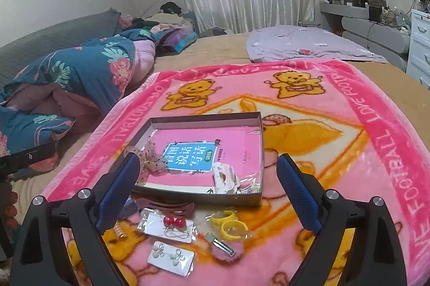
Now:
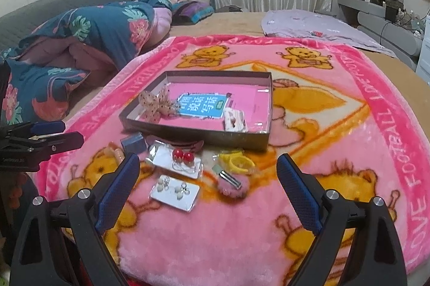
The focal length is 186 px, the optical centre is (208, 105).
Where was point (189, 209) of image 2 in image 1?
[186, 275]
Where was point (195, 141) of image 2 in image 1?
[186, 203]
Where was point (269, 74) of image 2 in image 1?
[258, 113]
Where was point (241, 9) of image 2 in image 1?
[225, 31]
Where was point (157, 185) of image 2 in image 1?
[153, 252]
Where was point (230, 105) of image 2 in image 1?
[219, 156]
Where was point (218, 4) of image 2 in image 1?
[201, 28]
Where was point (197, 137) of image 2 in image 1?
[187, 199]
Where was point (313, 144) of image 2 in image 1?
hidden
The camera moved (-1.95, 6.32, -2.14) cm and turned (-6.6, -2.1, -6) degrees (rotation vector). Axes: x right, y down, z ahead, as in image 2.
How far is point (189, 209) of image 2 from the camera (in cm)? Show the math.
Match in image 1: (186, 275)
Lens distortion: too large to triangulate
Estimated depth ~ 21.0 cm
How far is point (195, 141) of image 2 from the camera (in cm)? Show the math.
Match in image 1: (186, 203)
Lens distortion: too large to triangulate
Estimated depth ~ 31.2 cm
